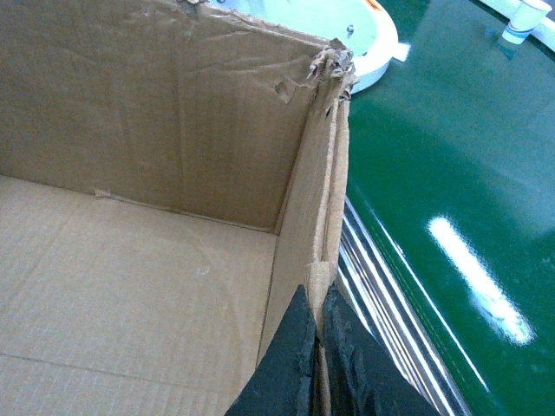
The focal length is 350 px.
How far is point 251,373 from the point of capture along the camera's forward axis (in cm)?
25.7

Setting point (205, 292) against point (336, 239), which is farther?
point (205, 292)

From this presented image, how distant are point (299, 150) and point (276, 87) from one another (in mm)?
49

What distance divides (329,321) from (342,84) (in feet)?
0.450

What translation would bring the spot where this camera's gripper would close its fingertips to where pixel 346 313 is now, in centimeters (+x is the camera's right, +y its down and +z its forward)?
(0.6, 0.1, -1.7)

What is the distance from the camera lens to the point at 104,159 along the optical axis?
29.3cm

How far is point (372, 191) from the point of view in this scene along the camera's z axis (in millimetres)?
449

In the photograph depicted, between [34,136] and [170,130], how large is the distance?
0.119 m

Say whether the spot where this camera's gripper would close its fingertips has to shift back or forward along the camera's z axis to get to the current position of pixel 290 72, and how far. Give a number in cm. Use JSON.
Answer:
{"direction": "forward", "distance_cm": 11.7}

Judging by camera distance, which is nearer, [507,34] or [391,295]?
[391,295]

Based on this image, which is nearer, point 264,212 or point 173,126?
point 173,126

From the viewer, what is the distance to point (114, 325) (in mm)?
265

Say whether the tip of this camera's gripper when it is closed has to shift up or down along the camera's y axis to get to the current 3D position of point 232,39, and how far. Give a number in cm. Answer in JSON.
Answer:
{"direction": "up", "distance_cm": 12.8}

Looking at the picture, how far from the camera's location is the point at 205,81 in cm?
23.0

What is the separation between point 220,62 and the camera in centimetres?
21.9

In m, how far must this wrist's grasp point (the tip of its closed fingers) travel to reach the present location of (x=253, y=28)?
0.169

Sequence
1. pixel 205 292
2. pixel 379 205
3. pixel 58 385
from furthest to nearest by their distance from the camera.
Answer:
pixel 379 205 > pixel 205 292 > pixel 58 385

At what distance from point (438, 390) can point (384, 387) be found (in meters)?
0.290

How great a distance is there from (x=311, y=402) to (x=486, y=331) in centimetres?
33.5

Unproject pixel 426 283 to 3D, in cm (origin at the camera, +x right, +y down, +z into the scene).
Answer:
(15.3, 7.3, 37.5)

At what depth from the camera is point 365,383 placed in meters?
0.065

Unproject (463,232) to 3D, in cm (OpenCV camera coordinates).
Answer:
(22.4, 2.1, 43.6)

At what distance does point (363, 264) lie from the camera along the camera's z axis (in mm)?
371

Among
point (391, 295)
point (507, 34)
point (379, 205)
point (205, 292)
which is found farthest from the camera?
point (507, 34)

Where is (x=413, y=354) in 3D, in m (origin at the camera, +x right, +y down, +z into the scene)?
(0.118, 0.128, 0.319)

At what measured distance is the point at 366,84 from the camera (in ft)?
1.910

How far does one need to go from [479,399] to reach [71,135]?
1.338 ft
